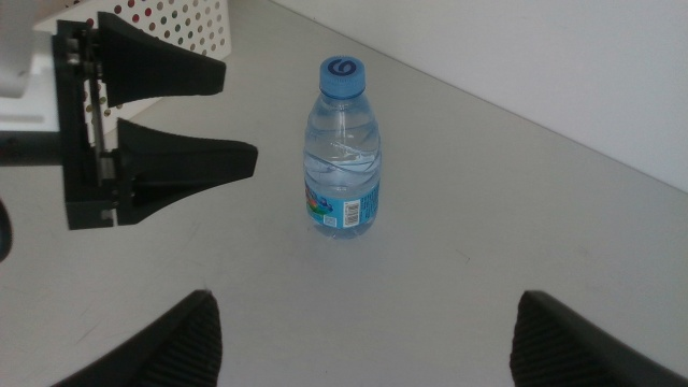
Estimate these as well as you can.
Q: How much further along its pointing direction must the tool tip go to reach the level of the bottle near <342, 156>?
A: 10 inches
